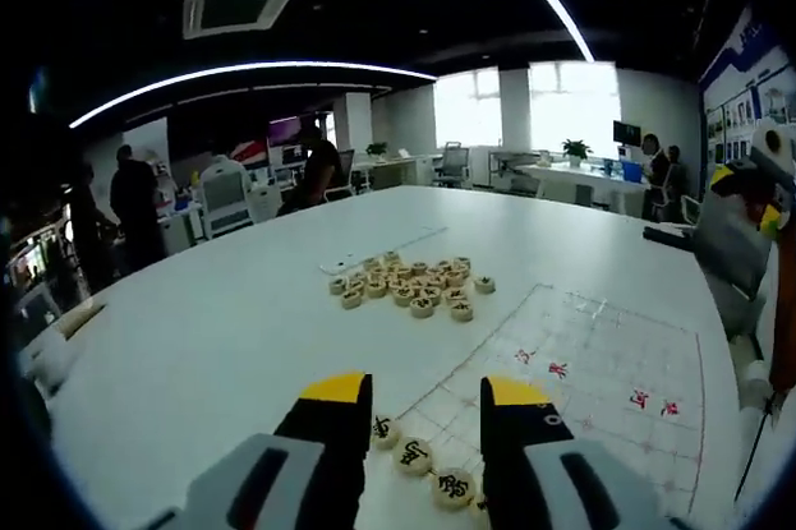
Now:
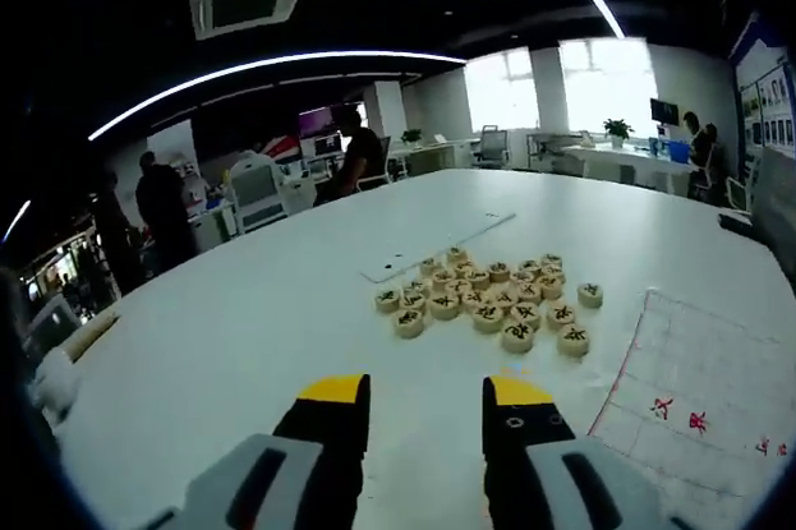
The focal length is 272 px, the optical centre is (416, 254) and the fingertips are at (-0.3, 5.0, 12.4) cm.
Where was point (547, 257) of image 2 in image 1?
[459, 258]
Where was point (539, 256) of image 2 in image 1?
[458, 257]
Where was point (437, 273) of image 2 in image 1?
[374, 268]
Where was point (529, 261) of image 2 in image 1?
[445, 260]
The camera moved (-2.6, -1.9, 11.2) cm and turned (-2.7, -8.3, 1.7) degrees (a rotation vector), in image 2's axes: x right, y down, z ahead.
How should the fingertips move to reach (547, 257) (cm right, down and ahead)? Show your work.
Same point in image 1: (459, 258)
Lens distortion: too large to triangulate
Depth by eye ≈ 29.0 cm
Right of the camera ≈ 15.2 cm
Down from the camera ≈ 0.3 cm
From the fingertips = (right, down, depth) − fingertips = (15.2, 0.3, 29.0) − (-0.3, 5.0, 12.4) = (15.5, -4.7, 16.6) cm
Is that point where the fingertips would close? no
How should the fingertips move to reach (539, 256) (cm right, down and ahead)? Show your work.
Same point in image 1: (458, 257)
Lens distortion: too large to triangulate
Depth by eye ≈ 31.9 cm
Right of the camera ≈ 15.6 cm
Down from the camera ≈ 0.1 cm
From the fingertips = (right, down, depth) − fingertips = (15.6, 0.1, 31.9) − (-0.3, 5.0, 12.4) = (15.9, -4.9, 19.5) cm
Is that point where the fingertips would close? no
